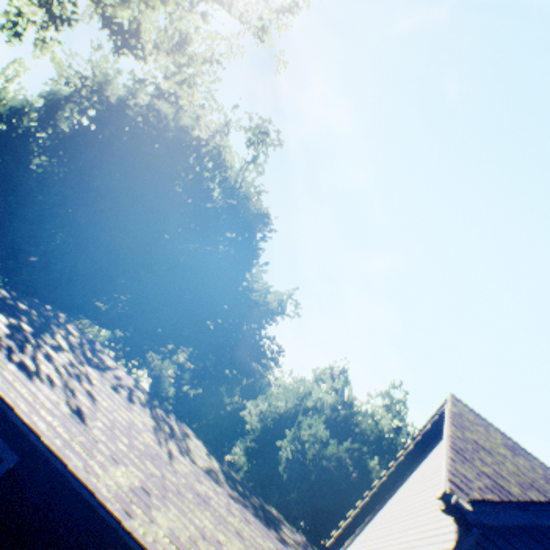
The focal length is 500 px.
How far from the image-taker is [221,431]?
66.1 m

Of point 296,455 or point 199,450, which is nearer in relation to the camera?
point 199,450

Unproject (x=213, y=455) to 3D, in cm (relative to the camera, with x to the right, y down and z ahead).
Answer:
(-155, 455, 1284)

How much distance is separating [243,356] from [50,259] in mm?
15845

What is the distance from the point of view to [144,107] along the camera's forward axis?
33.9 m

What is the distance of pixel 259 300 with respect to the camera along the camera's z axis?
4204 cm

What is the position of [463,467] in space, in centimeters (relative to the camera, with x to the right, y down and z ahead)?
(348, 355, 935)

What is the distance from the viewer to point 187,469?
10.2 m

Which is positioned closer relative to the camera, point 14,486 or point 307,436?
point 14,486

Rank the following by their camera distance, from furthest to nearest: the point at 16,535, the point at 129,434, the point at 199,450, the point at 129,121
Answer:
the point at 129,121 > the point at 199,450 > the point at 129,434 > the point at 16,535

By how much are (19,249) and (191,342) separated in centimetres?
1450

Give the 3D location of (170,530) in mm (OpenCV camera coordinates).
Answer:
(-1477, 3581, 7153)

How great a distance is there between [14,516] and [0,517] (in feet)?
0.64

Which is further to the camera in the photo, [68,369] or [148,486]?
[68,369]

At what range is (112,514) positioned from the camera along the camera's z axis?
646cm

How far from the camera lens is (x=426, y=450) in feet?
48.4

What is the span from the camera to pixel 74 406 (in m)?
8.65

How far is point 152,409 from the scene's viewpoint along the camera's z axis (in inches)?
486

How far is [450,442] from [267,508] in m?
4.69

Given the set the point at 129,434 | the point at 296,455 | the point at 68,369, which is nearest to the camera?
the point at 129,434

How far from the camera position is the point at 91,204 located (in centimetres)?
3202

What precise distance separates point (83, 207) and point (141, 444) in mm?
25568

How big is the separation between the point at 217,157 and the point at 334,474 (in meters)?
25.5
